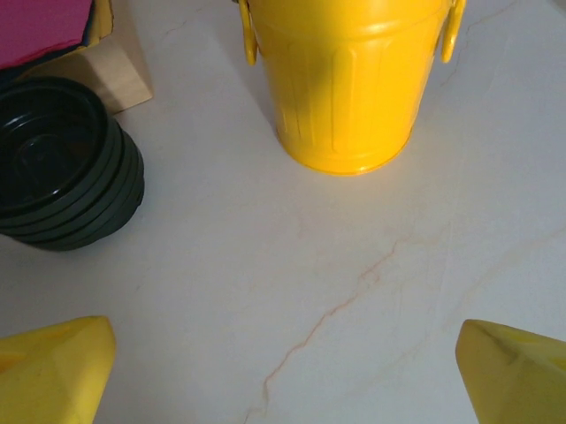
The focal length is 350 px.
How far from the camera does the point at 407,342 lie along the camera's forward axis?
0.557ft

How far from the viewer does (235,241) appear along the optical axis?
0.679 ft

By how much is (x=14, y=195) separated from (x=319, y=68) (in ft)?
0.566

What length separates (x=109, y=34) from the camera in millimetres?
223

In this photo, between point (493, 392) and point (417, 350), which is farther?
point (417, 350)

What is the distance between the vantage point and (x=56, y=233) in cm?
18.4

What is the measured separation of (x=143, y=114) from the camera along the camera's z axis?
267 mm

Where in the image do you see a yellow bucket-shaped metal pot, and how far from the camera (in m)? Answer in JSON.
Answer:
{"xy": [349, 79], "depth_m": 0.151}

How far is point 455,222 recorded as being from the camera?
0.194 meters

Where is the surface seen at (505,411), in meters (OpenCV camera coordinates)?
(0.049, 0.044, 0.076)

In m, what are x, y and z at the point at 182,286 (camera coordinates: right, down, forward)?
(-0.056, 0.043, 0.199)

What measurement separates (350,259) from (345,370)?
0.057 m

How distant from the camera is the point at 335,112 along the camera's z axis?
0.170 metres

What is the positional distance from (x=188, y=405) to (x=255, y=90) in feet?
0.691

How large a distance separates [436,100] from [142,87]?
0.214m

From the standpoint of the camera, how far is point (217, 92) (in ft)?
0.876

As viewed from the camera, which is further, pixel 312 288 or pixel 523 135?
pixel 523 135

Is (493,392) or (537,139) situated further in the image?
(537,139)
